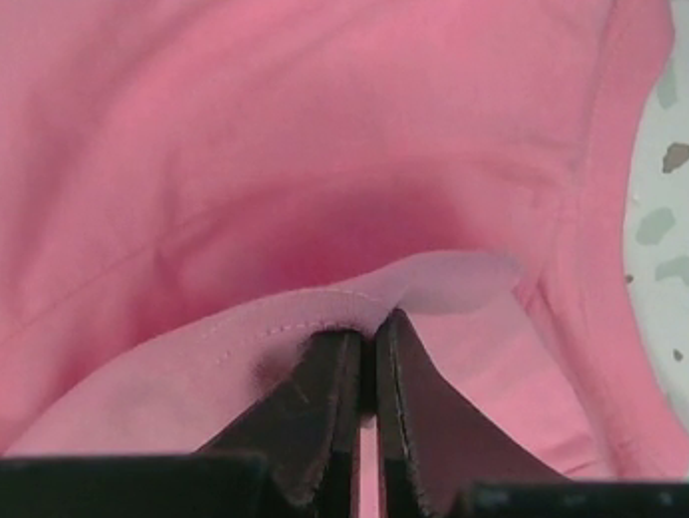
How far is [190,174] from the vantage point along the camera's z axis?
0.724 feet

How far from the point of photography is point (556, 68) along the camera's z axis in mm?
218

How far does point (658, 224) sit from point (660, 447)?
79 millimetres

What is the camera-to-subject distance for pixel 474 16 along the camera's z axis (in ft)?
0.693

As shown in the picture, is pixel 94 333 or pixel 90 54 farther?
pixel 94 333

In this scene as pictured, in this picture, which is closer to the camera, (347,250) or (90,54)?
(90,54)

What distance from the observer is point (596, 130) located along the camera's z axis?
23.1cm

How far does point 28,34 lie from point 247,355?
0.354 ft

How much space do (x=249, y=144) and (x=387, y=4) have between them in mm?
53

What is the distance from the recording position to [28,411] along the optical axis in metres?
0.238

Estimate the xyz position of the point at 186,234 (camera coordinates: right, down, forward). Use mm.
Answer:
(-45, -7, 227)

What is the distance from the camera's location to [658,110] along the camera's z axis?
0.234 metres

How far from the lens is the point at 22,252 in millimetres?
222

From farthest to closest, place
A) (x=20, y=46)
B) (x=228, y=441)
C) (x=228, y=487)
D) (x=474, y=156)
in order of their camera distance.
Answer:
(x=474, y=156) > (x=20, y=46) > (x=228, y=441) > (x=228, y=487)

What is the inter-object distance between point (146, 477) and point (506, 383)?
0.212 metres

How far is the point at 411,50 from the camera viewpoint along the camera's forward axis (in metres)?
0.212

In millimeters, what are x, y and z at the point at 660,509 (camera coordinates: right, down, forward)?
(13, 10, 32)

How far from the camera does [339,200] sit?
0.743 ft

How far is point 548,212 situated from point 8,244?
0.512 ft

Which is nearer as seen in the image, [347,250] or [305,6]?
[305,6]

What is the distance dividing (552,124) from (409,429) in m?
0.158

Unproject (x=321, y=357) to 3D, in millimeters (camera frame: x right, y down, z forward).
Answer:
(-3, 14, 114)

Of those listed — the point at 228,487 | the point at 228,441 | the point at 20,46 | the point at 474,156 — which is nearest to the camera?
the point at 228,487
